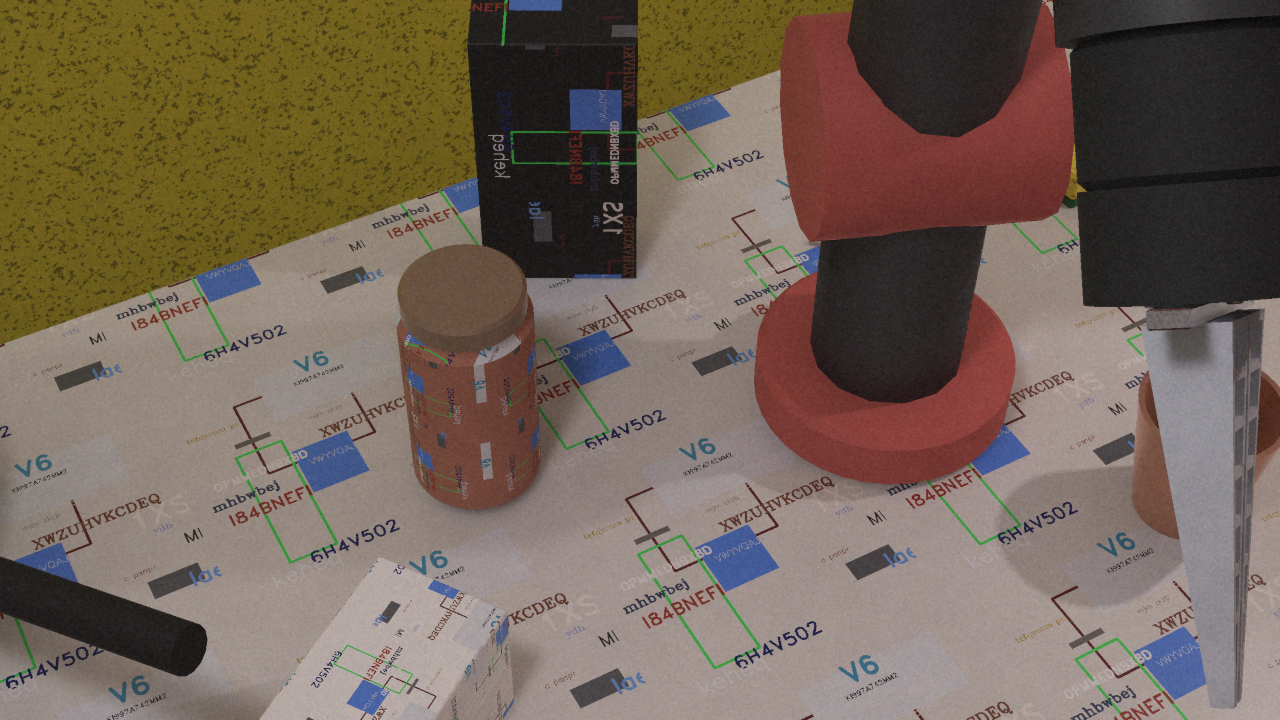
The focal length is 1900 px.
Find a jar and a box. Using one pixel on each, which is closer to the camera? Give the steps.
Jar: pixel (469, 375), depth ≈ 89.8 cm
Box: pixel (557, 133), depth ≈ 101.3 cm
Depths: 89.8 < 101.3
Closer to the camera: jar
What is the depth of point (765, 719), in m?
0.90
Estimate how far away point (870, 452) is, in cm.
97.1
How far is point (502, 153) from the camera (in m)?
1.02
